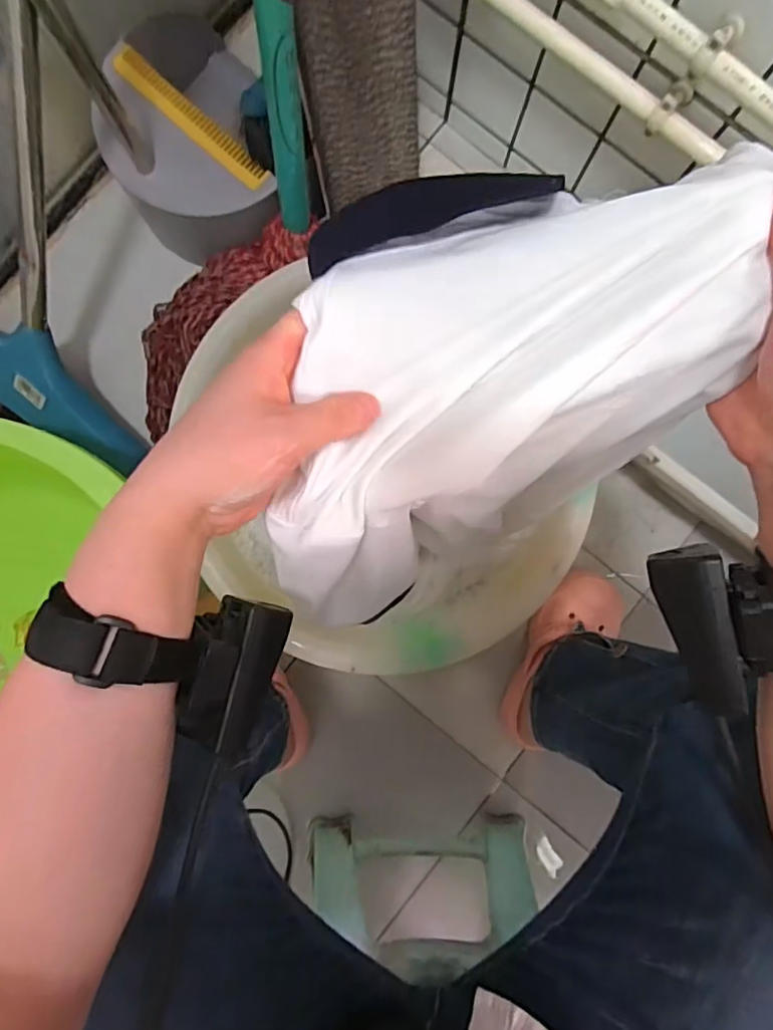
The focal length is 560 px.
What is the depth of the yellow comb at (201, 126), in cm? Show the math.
Edges: (114, 53), (263, 183)
Real size ~ 22.1 cm
Size in the image = sqrt((263 - 114)**2 + (183 - 53)**2) = 198 px
Distance from the camera = focal length * real size / size in the image = 560 * 22.1 / 198 = 62.5 cm
